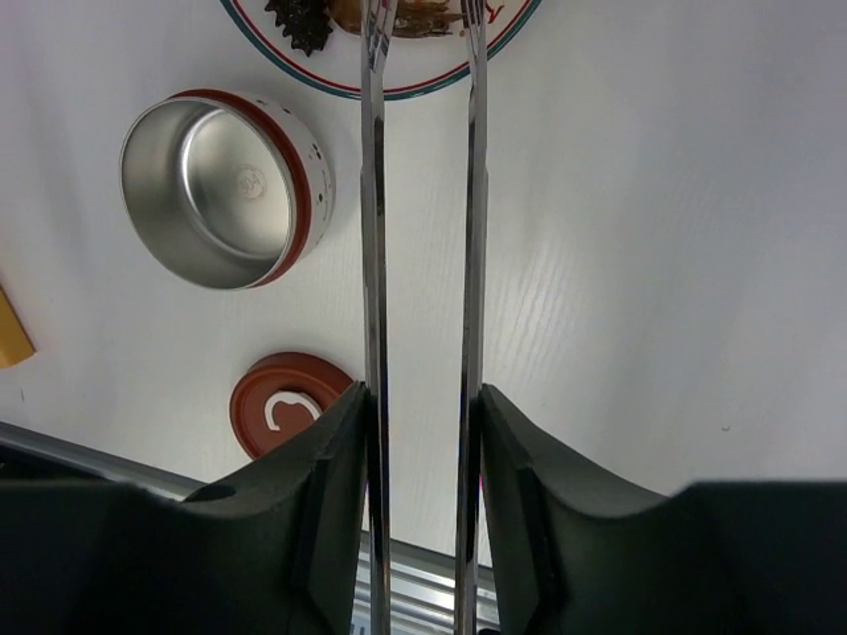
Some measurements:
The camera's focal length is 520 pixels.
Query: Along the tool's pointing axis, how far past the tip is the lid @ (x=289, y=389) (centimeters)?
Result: About 13 centimeters
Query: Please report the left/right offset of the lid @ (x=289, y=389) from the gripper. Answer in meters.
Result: 0.10 meters left
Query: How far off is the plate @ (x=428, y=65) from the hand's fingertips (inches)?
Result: About 8 inches
